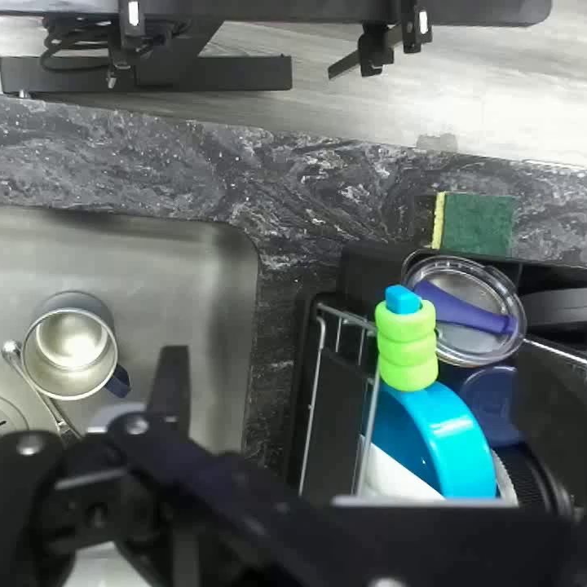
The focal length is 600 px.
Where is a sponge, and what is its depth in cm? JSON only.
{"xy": [479, 222], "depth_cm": 56.9}
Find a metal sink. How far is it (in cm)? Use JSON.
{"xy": [179, 269], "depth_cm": 67.4}
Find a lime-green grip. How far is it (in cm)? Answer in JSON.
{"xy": [406, 342], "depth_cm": 37.1}
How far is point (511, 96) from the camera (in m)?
1.422
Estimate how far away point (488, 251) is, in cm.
57.1
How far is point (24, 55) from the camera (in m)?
1.126
